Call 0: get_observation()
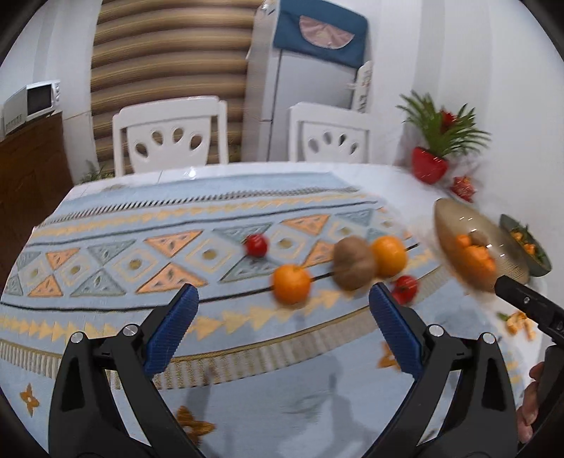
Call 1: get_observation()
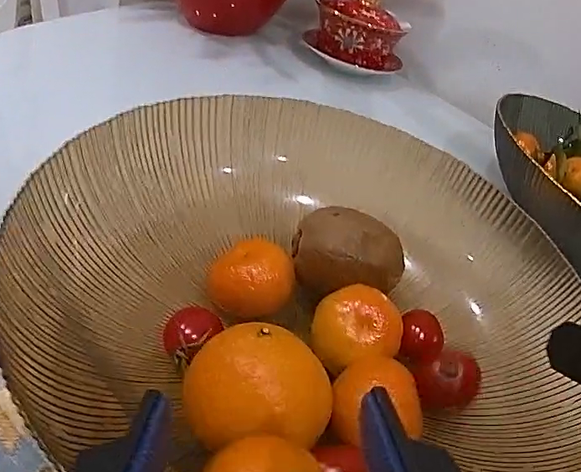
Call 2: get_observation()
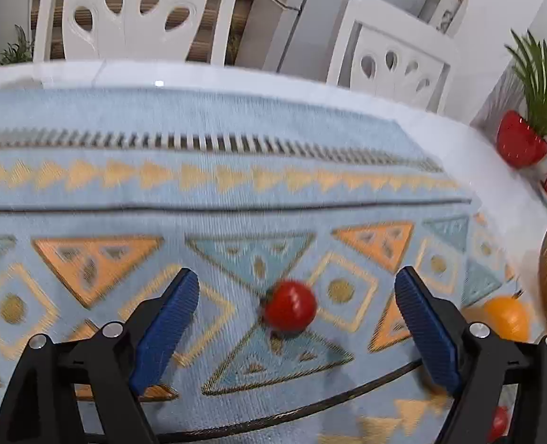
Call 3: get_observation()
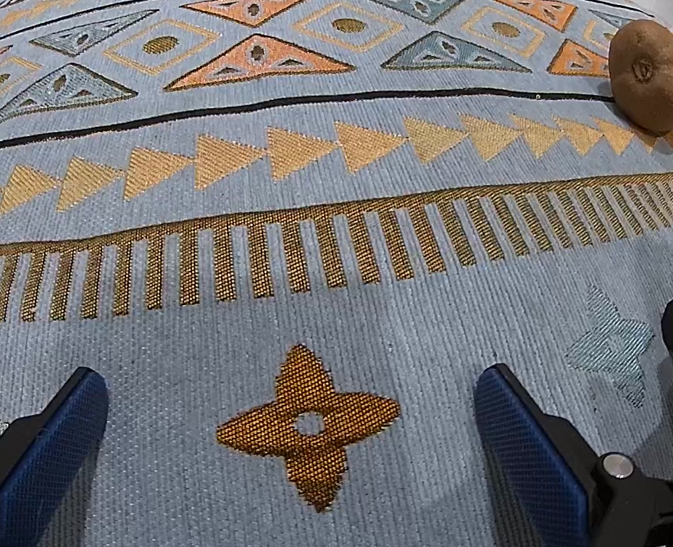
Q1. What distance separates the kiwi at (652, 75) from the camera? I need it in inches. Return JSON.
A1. {"answer_in": 6.6}

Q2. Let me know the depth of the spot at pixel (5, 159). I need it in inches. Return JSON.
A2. {"answer_in": 5.8}

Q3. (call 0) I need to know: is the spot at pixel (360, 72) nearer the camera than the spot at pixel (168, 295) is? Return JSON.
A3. {"answer": false}

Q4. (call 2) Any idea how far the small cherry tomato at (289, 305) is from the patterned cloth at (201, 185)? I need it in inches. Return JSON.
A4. {"answer_in": 4.0}

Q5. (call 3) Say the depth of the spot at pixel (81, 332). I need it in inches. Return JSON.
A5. {"answer_in": 4.5}

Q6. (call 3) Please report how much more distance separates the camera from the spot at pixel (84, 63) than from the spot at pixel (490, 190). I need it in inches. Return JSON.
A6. {"answer_in": 1.2}

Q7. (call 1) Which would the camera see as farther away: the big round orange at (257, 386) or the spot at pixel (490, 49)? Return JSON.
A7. {"answer": "spot at pixel (490, 49)"}

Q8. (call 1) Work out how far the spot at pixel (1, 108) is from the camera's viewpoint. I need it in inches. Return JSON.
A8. {"answer_in": 14.1}

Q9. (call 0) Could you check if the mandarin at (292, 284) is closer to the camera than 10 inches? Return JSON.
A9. {"answer": true}

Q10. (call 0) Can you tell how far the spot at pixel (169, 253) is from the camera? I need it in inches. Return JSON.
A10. {"answer_in": 9.7}

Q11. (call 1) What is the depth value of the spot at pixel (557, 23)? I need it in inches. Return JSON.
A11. {"answer_in": 19.0}

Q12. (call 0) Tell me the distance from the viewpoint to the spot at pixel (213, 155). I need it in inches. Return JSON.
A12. {"answer_in": 66.3}

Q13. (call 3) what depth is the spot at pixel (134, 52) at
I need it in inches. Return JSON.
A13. {"answer_in": 7.6}

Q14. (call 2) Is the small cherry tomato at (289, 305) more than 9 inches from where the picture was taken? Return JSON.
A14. {"answer": false}

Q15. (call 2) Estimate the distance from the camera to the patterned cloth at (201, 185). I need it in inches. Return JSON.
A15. {"answer_in": 7.7}

